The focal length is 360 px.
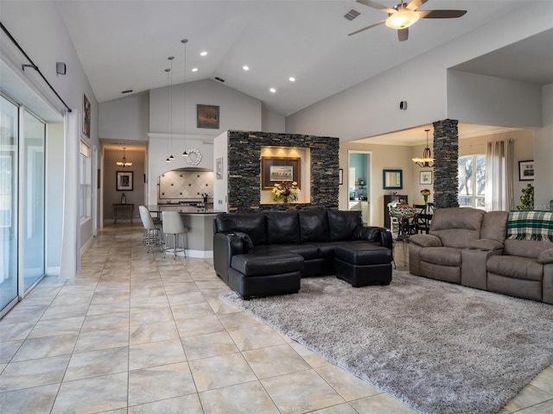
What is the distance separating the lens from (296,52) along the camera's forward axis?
7727 mm

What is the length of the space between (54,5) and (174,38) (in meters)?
2.72

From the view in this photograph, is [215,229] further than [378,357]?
Yes

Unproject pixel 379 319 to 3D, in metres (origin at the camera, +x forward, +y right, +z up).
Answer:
(3.39, 0.96, -1.05)

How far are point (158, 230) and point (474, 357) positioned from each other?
688 cm

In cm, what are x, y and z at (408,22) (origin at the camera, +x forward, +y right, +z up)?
(388, 141, 197)

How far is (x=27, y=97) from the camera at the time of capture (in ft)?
12.4

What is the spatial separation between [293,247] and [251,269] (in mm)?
1131

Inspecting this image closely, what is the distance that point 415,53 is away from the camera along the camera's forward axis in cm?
664

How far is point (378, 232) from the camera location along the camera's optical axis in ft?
17.7

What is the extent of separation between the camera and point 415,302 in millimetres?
3930

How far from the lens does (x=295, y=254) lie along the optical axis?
4289 millimetres

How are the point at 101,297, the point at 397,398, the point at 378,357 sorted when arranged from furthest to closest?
the point at 101,297 > the point at 378,357 > the point at 397,398

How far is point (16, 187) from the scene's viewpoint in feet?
13.0

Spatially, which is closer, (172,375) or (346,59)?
(172,375)

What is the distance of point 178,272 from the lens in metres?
5.52

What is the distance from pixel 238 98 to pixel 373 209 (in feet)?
17.9

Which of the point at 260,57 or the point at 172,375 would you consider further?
the point at 260,57

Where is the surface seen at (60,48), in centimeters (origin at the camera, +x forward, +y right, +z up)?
(491, -292, 215)

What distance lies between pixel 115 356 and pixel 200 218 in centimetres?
414

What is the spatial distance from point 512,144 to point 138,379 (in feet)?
31.2

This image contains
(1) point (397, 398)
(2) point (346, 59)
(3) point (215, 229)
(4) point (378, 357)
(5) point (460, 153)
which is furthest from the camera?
(5) point (460, 153)

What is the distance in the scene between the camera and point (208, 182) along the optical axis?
12336mm
